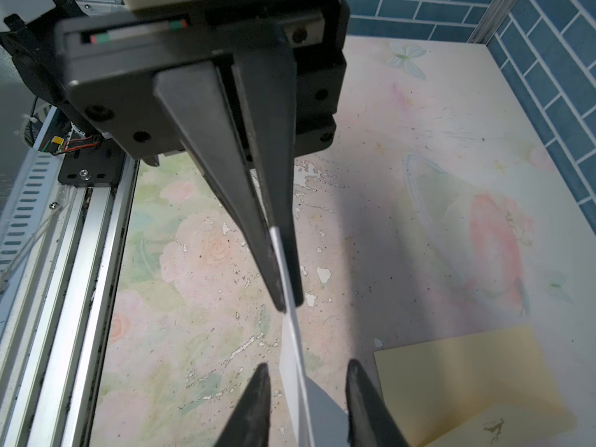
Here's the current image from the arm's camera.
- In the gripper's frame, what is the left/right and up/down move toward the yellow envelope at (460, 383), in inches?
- Right by 7.4 inches; down by 8.3 inches.
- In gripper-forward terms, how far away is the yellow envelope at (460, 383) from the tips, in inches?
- Approx. 5.4 inches.
